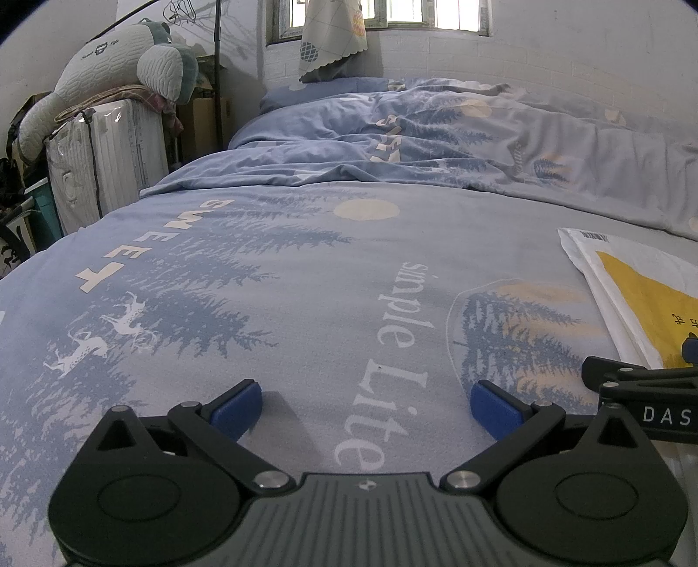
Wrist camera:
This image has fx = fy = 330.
Question: Estimate how far point x=416, y=535 lies from point x=368, y=76 in the physical scene.
Answer: The straight-line distance between point x=368, y=76 and point x=416, y=535 is 132.9cm.

Question: Point x=572, y=70 is how far from point x=501, y=155?
Answer: Going straight from point x=501, y=155 to point x=572, y=70 covers 79.9cm.

Question: Depth check: is point x=125, y=345 in front of point x=347, y=203 from the camera's point of view?
Answer: yes

Question: Which is more close to camera, point x=501, y=155 or point x=572, y=70?
Answer: Weighing point x=501, y=155 against point x=572, y=70 for camera distance, the nearer is point x=501, y=155.

Question: Any idea how far point x=347, y=203 is from point x=125, y=345?
Answer: Going straight from point x=347, y=203 to point x=125, y=345 covers 31.1cm.

